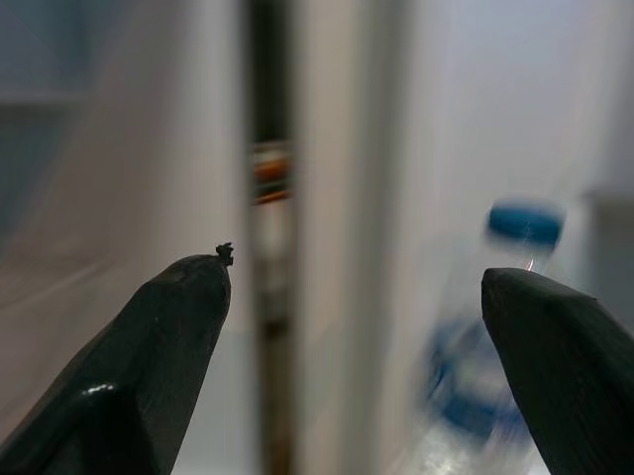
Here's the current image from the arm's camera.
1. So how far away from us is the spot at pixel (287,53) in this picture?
approx. 17.6 cm
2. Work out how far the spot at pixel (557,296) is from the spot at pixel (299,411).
approx. 19.9 cm
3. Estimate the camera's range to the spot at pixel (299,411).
approx. 24.1 cm
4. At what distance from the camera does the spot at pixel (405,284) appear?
approx. 20.7 cm
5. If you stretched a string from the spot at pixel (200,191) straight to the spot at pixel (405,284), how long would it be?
approx. 11.4 cm
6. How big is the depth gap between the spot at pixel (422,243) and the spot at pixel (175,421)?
approx. 14.0 cm
